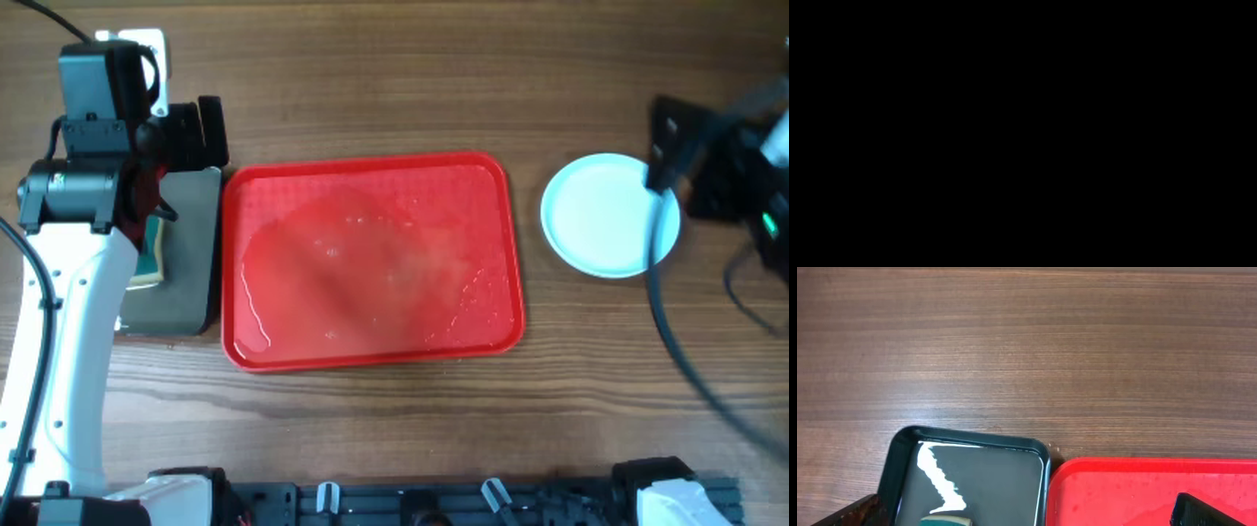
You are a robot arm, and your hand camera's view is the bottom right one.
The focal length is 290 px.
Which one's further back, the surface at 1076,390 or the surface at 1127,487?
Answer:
surface at 1076,390
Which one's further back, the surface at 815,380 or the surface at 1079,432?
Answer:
surface at 815,380
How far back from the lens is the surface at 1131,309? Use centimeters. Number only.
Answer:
41.8
